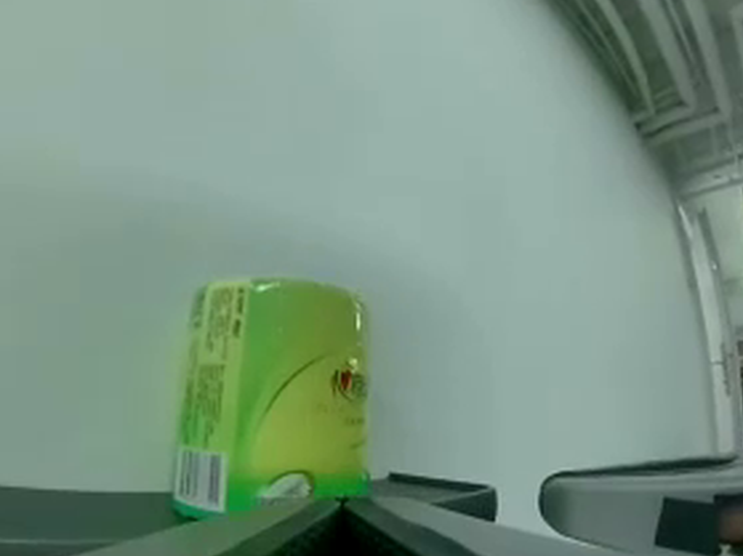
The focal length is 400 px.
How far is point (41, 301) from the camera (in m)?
0.178
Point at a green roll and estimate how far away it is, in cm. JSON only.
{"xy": [275, 397], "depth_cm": 15.9}
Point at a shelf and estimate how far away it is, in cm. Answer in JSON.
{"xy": [3, 530], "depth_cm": 9.0}
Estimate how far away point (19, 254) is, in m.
0.176
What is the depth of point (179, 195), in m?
0.237
